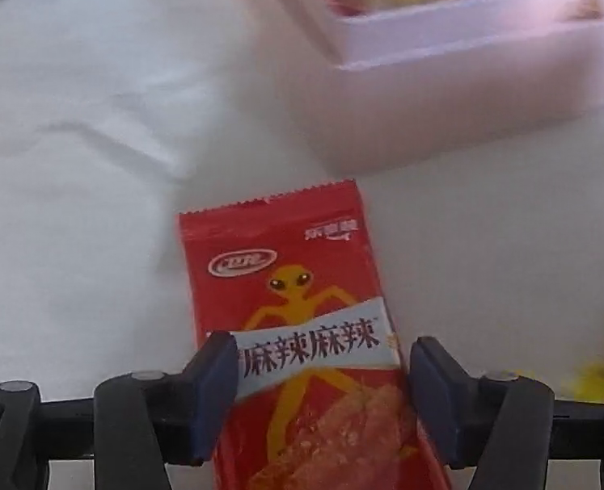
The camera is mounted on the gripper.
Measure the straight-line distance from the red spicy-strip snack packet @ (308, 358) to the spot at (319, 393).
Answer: About 1.0 cm.
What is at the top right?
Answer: A pale pink box
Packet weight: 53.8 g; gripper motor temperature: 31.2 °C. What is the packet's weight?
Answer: 53.8 g
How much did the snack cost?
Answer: I can't tell the price from the photo.
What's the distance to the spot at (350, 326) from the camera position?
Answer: About 16.3 cm.
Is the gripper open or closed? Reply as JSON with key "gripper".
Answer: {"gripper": "open"}
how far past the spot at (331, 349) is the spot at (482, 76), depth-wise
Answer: About 5.3 cm.
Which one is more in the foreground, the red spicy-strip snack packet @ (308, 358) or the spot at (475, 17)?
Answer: The red spicy-strip snack packet @ (308, 358).
